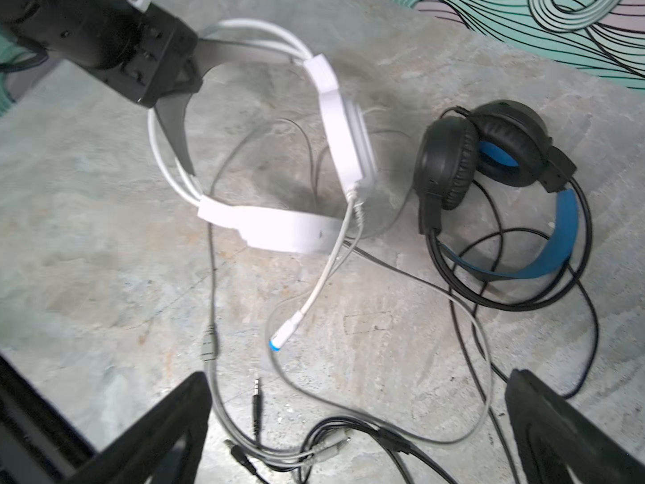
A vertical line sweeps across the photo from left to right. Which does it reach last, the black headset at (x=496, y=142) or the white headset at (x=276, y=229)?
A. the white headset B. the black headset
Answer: B
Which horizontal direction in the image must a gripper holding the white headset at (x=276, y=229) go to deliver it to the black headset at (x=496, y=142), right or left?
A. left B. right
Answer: B
